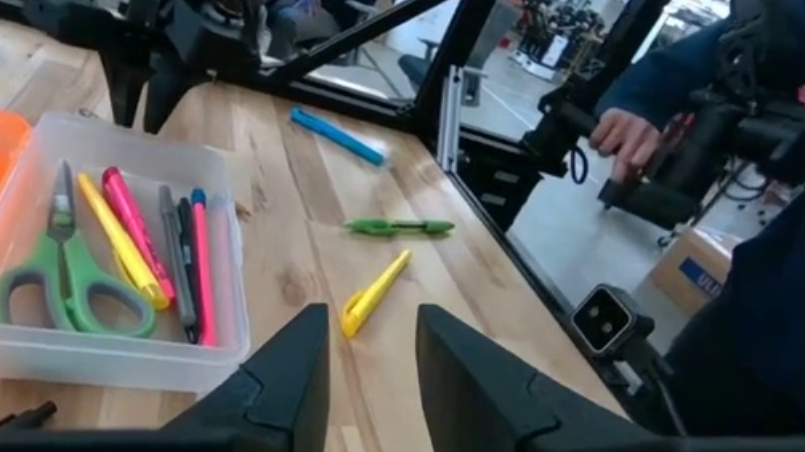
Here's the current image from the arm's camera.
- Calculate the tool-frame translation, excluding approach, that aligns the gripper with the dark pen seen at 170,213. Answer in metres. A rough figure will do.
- 0.13 m left, 0.05 m down
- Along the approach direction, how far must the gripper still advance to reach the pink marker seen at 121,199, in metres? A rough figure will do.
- 0.24 m
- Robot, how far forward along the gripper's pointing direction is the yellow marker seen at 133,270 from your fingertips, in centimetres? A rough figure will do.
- 18 cm
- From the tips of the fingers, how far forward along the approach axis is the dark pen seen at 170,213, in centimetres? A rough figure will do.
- 26 cm
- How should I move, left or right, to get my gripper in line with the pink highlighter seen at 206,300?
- left
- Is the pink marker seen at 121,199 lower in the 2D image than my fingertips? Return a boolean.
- false
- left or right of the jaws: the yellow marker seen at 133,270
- left
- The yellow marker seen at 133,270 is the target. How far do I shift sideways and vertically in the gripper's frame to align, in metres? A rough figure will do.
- 0.13 m left, 0.06 m down
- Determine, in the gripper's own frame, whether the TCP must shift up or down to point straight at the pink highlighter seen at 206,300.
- down
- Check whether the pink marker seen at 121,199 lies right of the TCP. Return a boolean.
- false
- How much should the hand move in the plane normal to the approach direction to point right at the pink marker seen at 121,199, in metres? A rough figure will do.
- 0.15 m left, 0.04 m down
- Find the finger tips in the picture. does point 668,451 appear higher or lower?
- lower
